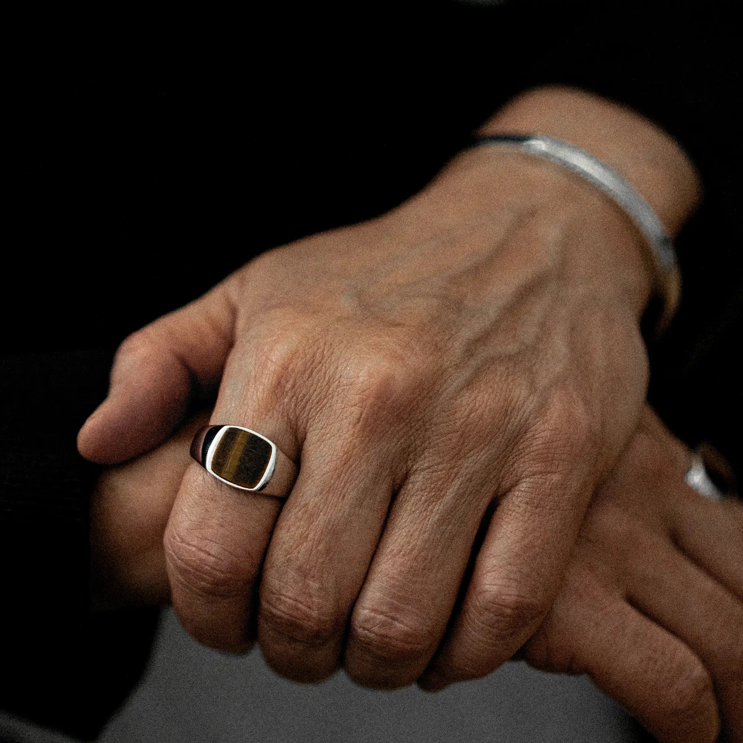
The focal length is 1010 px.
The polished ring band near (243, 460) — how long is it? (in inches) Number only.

0.9

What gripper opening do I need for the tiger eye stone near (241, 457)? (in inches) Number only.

0.4

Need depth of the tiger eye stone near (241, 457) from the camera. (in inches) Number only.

7.8

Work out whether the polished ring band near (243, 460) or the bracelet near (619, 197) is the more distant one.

bracelet

